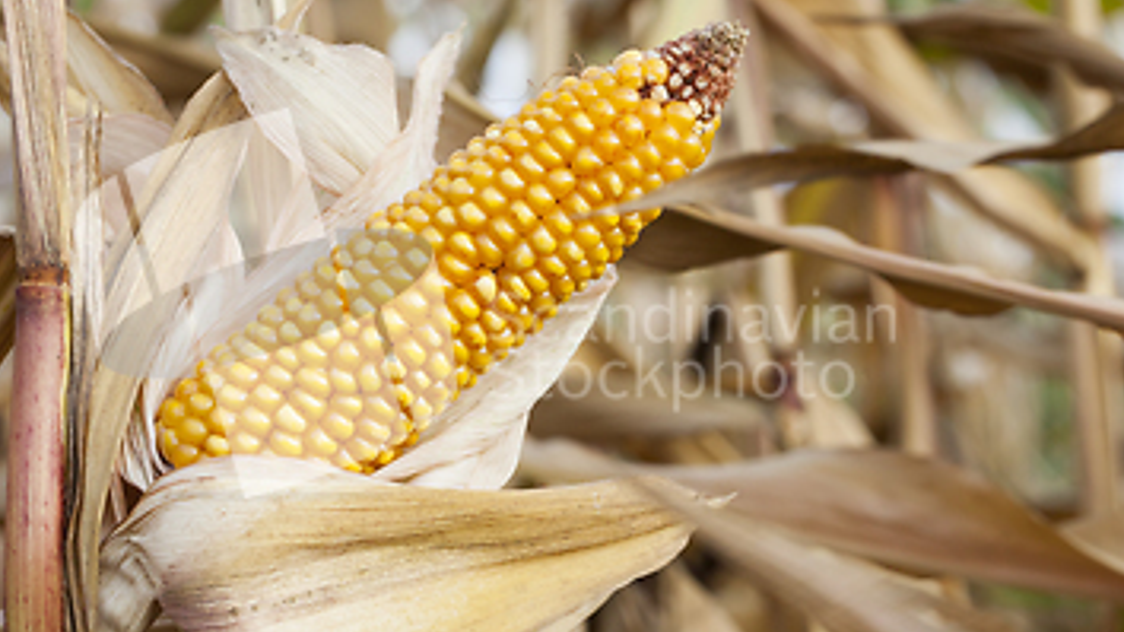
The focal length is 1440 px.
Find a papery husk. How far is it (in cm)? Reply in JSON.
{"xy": [376, 579], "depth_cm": 30.2}
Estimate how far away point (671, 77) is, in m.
0.331
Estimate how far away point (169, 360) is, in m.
0.327
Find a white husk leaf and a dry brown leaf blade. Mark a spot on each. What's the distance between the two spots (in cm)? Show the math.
White husk leaf: pixel (500, 404), depth ≈ 34.6 cm
Dry brown leaf blade: pixel (884, 512), depth ≈ 51.7 cm
Gap across the image ≈ 15.4 cm
Depth gap = 51.7 - 34.6 = 17.1 cm
Total distance = √(gap across the image² + depth gap²) = √(15.4² + 17.1²) = 23.0 cm
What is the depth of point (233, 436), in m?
0.316
